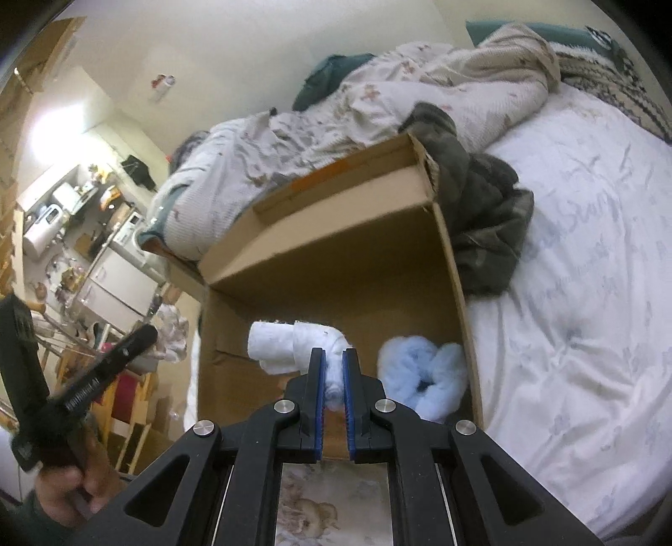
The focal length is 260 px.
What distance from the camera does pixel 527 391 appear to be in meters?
0.178

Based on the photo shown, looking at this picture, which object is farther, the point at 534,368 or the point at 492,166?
the point at 492,166

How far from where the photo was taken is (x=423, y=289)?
27.2 cm

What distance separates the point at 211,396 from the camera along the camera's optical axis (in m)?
0.267

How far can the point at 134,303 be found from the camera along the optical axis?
2.096 metres

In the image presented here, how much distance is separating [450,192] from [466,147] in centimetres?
20.5

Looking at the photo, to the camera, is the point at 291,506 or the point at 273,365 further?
the point at 291,506

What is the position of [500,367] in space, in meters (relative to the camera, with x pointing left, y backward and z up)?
(-0.161, -0.206, -0.075)

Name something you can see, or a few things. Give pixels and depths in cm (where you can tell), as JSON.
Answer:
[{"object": "cardboard box", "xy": [336, 269], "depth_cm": 28.4}, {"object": "white bed sheet", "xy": [588, 294]}, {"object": "dark camouflage garment", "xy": [483, 219], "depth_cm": 23.8}]

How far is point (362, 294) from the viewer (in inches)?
12.24

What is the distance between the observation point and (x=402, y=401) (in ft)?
0.652

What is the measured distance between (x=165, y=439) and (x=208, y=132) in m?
1.590

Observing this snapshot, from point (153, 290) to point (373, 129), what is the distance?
2941mm

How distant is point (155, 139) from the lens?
1282 millimetres

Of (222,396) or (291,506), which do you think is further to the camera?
(222,396)

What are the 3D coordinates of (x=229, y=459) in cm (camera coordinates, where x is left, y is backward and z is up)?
(3.1, -6.0, -5.0)

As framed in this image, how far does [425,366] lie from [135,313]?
9.291 ft

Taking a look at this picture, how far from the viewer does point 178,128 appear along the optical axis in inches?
50.18
